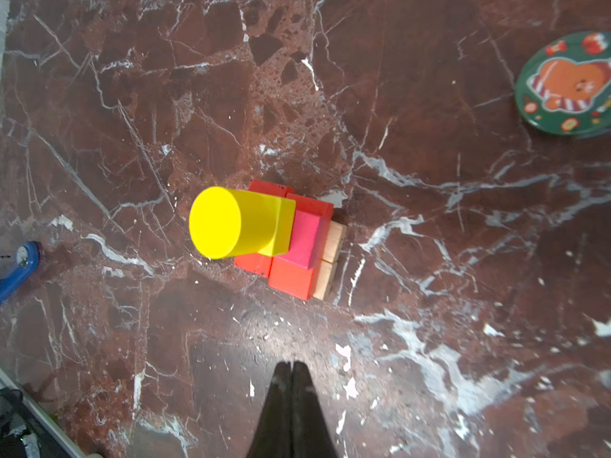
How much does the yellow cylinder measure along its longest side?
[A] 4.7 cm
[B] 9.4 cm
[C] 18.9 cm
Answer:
A
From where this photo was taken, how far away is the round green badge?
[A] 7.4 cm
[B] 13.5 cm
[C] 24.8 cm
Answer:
B
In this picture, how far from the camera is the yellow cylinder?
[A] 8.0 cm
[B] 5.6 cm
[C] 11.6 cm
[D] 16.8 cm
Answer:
C
